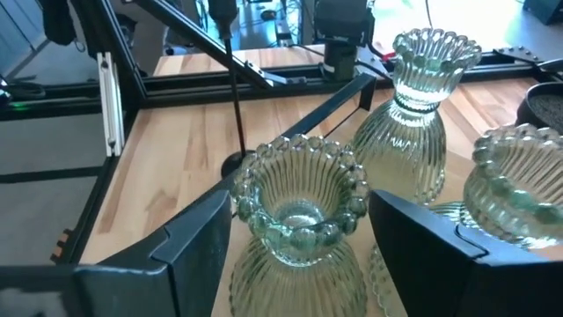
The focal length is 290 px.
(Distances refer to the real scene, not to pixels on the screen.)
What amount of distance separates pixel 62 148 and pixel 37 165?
141mm

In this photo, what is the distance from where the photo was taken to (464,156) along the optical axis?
0.400m

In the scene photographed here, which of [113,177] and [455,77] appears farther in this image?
[113,177]

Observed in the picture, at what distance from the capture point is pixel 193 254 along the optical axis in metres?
0.068

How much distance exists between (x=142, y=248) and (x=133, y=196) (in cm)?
34.7

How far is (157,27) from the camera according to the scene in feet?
5.569

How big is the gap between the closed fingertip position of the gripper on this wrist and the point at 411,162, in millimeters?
94

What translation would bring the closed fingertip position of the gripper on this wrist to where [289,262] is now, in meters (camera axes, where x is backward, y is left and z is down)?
(0.000, 0.007, 0.022)

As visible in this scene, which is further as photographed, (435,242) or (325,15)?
(325,15)

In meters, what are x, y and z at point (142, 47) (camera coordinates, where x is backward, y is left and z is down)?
(-1.748, 0.838, -0.670)

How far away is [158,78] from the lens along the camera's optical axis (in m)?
0.530

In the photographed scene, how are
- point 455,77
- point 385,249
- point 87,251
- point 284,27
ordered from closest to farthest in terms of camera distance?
point 385,249 → point 455,77 → point 87,251 → point 284,27

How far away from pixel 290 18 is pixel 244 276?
8.541 ft

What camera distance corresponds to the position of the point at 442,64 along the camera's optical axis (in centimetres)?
13.0

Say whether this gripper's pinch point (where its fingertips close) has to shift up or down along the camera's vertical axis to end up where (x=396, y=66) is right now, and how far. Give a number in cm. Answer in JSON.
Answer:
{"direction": "up", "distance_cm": 6.5}

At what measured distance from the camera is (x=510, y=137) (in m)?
0.095

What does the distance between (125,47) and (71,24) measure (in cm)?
183.8

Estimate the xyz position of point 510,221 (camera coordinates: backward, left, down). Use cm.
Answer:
(-8.6, -6.9, 1.9)

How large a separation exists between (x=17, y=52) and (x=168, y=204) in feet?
9.466

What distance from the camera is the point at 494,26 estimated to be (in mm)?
2622

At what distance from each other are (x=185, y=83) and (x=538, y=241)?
0.536 m

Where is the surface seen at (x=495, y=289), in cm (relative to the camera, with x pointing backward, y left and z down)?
(-5.6, -4.2, 2.6)

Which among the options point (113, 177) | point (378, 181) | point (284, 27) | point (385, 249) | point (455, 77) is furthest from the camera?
point (284, 27)

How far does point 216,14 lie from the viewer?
0.784 ft

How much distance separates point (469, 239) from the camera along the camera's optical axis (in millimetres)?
69

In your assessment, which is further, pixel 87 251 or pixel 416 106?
pixel 87 251

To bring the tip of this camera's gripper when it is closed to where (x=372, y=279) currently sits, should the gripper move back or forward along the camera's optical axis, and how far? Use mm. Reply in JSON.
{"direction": "forward", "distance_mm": 37}
